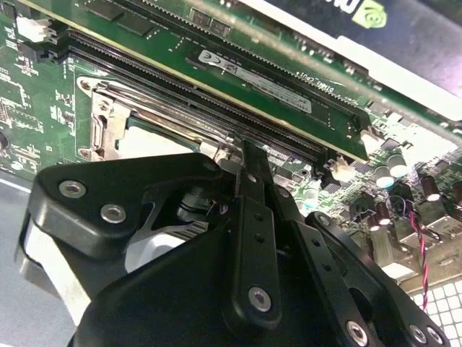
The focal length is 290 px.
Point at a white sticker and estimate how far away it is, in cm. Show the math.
Pixel: (207, 57)
Edge pixels: (201, 54), (311, 108)
Apparent size = √((311 − 201)² + (108 − 54)²) = 123 px
Physical size ≈ 4.8 cm
Depth = focal length × physical size ÷ apparent size = 290 × 4.8 ÷ 123 = 11.3 cm
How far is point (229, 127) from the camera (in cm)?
15.0
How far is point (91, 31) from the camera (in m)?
0.09
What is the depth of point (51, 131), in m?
0.18
